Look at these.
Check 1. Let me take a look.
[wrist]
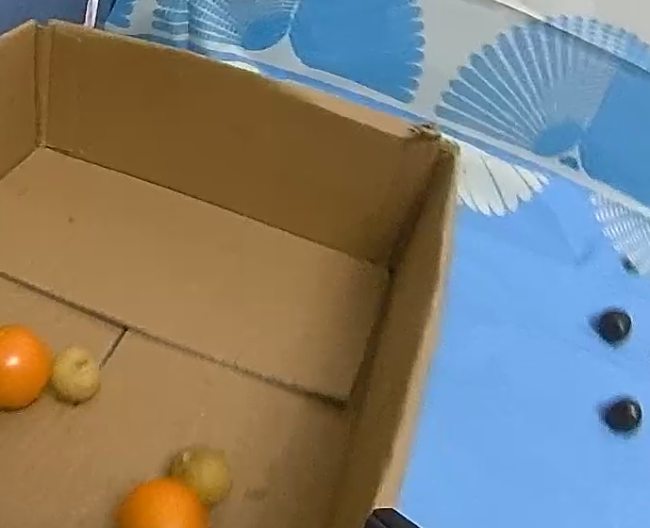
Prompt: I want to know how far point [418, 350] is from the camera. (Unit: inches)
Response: The camera sees point [418, 350] at a depth of 10.2 inches.

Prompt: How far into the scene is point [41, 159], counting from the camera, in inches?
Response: The camera depth at point [41, 159] is 18.0 inches.

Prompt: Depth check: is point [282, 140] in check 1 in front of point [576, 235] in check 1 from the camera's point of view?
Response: Yes.

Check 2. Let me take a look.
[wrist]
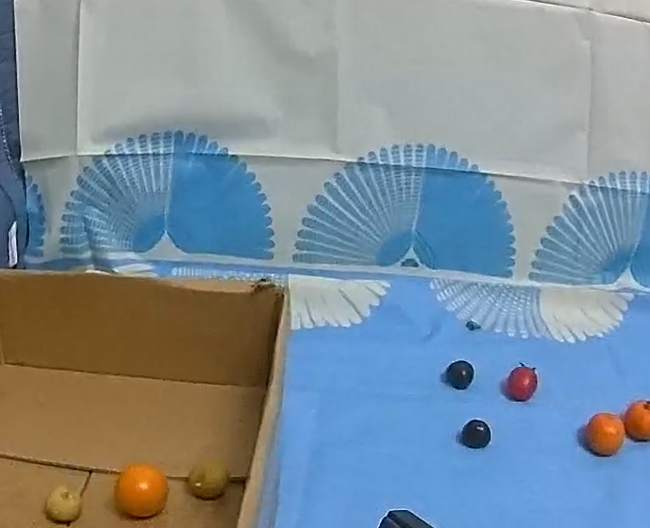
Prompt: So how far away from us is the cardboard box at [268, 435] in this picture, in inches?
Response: The camera depth at the cardboard box at [268, 435] is 15.7 inches.

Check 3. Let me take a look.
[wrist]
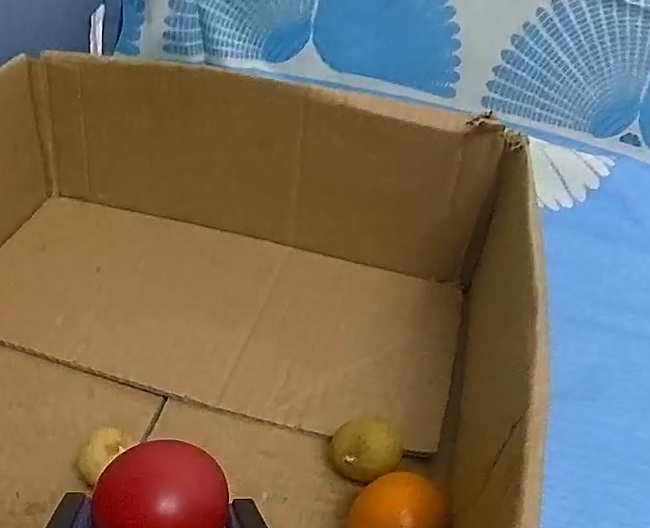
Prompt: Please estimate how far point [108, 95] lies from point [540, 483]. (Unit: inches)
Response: The actual distance between point [108, 95] and point [540, 483] is close to 12.3 inches.

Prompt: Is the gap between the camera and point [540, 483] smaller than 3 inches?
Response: No.

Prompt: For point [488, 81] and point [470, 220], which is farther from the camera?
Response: Of point [488, 81] and point [470, 220], the one sitting further away is point [488, 81].

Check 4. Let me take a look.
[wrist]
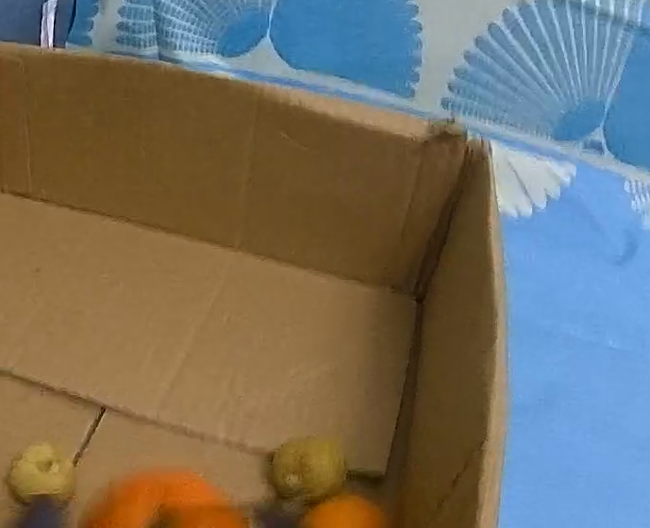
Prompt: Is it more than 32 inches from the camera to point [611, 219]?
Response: No.

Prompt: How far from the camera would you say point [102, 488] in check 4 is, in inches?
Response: Point [102, 488] in check 4 has a depth from the camera of 10.2 inches.

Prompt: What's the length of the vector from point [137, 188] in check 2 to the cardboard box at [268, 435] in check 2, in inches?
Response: The 3D distance between point [137, 188] in check 2 and the cardboard box at [268, 435] in check 2 comes to 19.7 inches.

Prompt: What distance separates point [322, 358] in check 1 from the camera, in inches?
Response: Along the camera's viewing axis, point [322, 358] in check 1 is 15.0 inches out.

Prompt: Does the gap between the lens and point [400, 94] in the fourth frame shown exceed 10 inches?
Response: Yes.

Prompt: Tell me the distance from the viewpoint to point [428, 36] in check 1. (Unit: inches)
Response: The camera is separated from point [428, 36] in check 1 by 25.1 inches.

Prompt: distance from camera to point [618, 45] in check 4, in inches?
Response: The z-distance from the camera to point [618, 45] in check 4 is 21.7 inches.

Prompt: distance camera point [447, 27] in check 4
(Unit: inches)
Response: Point [447, 27] in check 4 appears at a camera distance of 22.2 inches.

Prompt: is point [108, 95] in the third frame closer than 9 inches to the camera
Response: No.

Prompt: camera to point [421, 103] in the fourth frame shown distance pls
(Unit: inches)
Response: The camera depth at point [421, 103] in the fourth frame shown is 23.4 inches.

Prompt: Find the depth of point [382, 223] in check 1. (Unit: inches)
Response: The z-distance from the camera to point [382, 223] in check 1 is 17.5 inches.

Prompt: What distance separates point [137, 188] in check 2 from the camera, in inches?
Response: Seen from the camera, point [137, 188] in check 2 lies at a depth of 32.3 inches.

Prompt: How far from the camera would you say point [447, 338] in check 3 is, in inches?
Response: The camera is separated from point [447, 338] in check 3 by 14.2 inches.

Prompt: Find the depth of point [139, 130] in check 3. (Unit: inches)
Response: The estimated depth of point [139, 130] in check 3 from the camera is 15.3 inches.

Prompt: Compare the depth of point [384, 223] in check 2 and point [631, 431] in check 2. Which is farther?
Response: Of point [384, 223] in check 2 and point [631, 431] in check 2, the one sitting further away is point [384, 223] in check 2.

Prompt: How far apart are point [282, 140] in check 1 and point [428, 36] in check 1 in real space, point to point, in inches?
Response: Point [428, 36] in check 1 lies at a distance from point [282, 140] in check 1 of about 11.1 inches.

